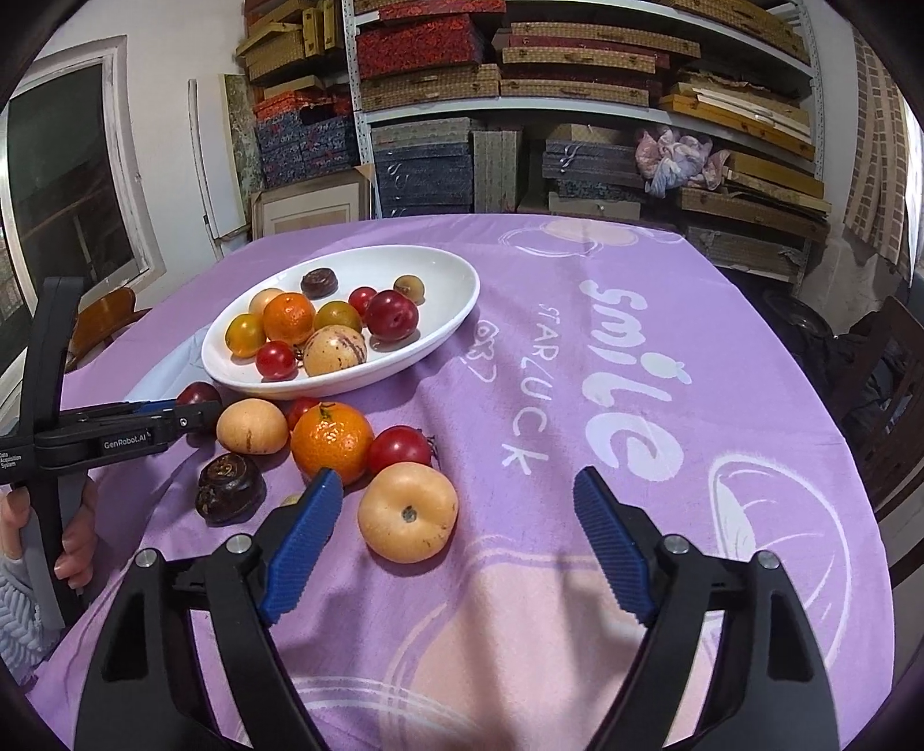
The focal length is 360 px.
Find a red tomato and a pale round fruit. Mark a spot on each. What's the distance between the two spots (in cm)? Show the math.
Red tomato: at (399, 448), depth ≈ 16.9 cm
Pale round fruit: at (408, 512), depth ≈ 14.1 cm
Gap across the image ≈ 2.3 cm
Depth gap = 16.9 - 14.1 = 2.8 cm
Straight-line distance = √(gap across the image² + depth gap²) = √(2.3² + 2.8²) = 3.6 cm
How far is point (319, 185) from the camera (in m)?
1.24
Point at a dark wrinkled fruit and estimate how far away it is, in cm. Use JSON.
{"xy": [230, 489], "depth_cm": 15.9}
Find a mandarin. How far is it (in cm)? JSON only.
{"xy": [331, 442], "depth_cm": 16.8}
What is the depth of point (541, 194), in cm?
126.7
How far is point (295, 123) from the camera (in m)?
1.19
